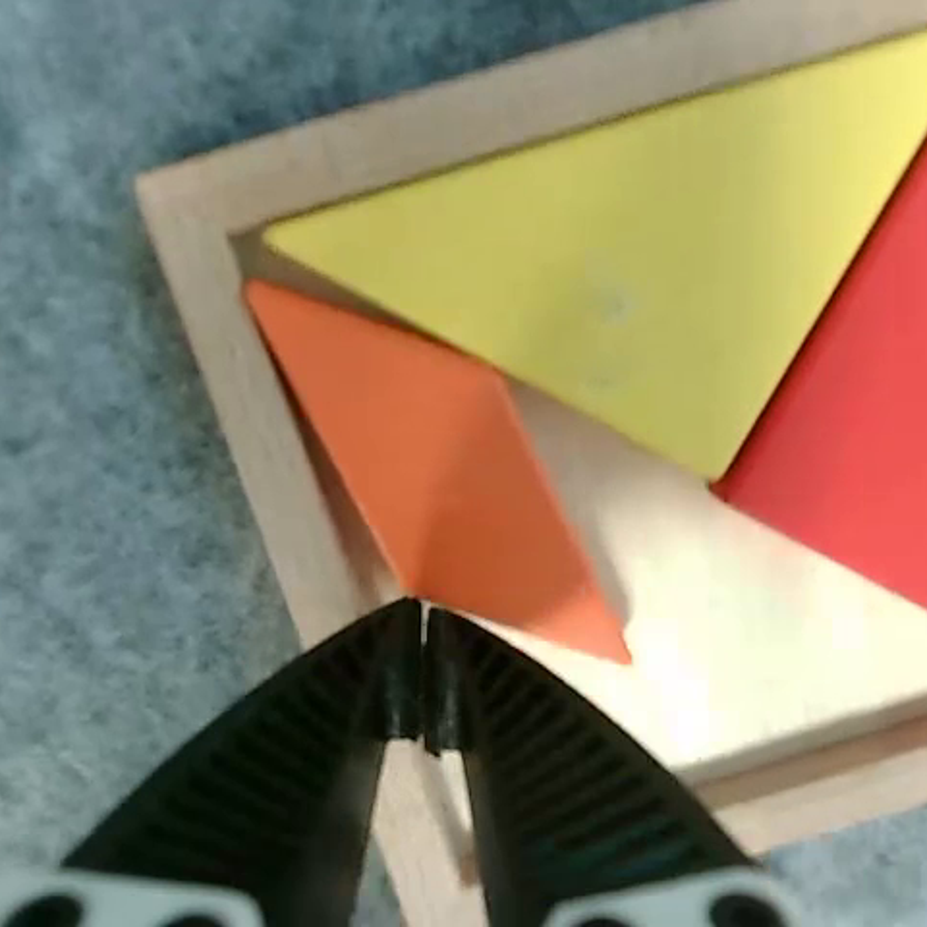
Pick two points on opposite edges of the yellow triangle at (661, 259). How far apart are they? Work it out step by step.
Actual size ≈ 4.7 cm
Endpoints: (619, 119), (725, 468)
Size in the image = √((725 − 619)² + (468 − 119)²) = 365 px
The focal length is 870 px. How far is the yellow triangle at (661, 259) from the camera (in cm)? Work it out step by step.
Distance from the camera = focal length × actual size ÷ size in the image = 870 × 4.7 ÷ 365 = 11.2 cm
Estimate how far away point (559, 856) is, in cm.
8.1
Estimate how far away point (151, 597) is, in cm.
12.8
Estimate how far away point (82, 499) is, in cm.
12.4
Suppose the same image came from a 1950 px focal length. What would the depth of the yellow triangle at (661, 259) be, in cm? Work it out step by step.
Distance from the camera = focal length × actual size ÷ size in the image = 1950 × 4.7 ÷ 365 = 25.1 cm
